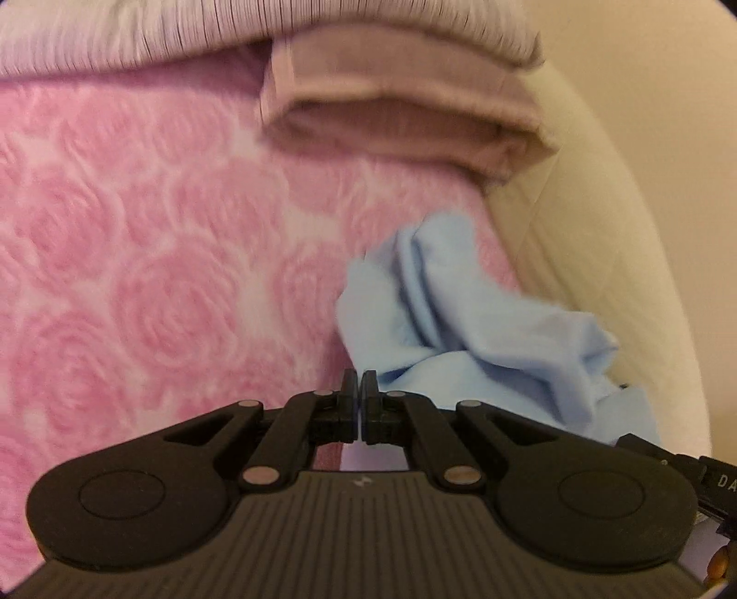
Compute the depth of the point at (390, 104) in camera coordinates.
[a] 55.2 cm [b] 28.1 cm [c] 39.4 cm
c

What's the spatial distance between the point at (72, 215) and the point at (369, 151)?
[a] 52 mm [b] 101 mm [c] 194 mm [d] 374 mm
d

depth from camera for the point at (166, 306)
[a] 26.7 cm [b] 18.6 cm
a

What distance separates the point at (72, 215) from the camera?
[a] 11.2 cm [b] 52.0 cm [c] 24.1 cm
c

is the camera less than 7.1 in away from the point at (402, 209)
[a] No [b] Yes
a

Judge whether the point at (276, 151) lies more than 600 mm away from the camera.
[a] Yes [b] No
b

